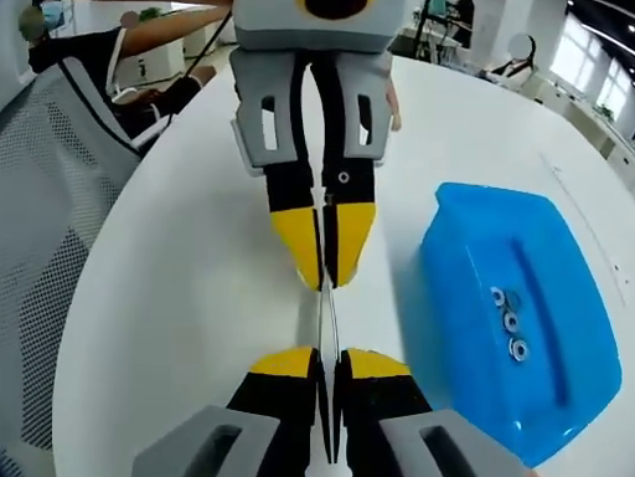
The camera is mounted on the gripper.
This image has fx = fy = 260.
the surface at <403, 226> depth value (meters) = 0.196
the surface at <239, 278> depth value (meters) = 0.162
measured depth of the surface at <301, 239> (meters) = 0.126
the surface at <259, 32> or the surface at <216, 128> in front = surface at <259, 32>
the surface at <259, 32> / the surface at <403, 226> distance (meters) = 0.164
